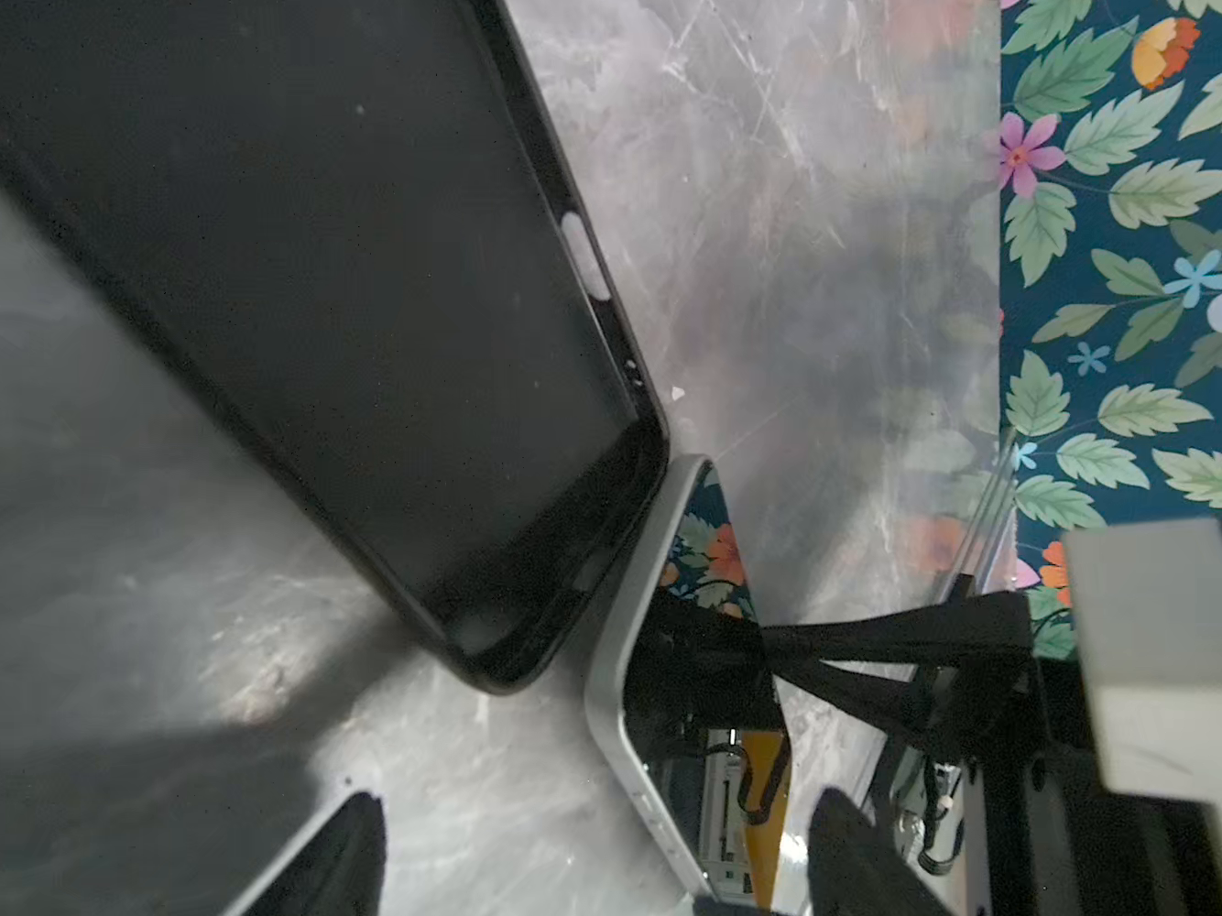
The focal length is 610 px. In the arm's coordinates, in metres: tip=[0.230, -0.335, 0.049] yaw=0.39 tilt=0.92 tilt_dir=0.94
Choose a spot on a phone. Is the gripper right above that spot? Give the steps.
Phone: pixel (689, 726)
Spot straight below the gripper: (444, 748)
Offset right in the image ~ 0.057 m
Offset up in the image ~ -0.009 m, after correcting for the viewing angle (in raw pixels, the point is above the landing spot)
Image right, in the arm's axes = (cos(yaw), sin(yaw)) = (cos(0.39), sin(0.39)) = (0.925, 0.380)
Image up, in the arm's axes = (-sin(yaw), cos(yaw)) = (-0.380, 0.925)
Move = offset right * image right + offset up * image up = 0.057 * (0.925, 0.380) + (-0.009) * (-0.380, 0.925) = (0.056, 0.013) m
Goal = tip + move = (0.230, -0.335) + (0.056, 0.013) = (0.286, -0.322) m
Distance to move = sqrt(0.056**2 + 0.013**2) = 0.057 m
Lined up (within 0.02 m)? 0.057 >= 0.02, so no
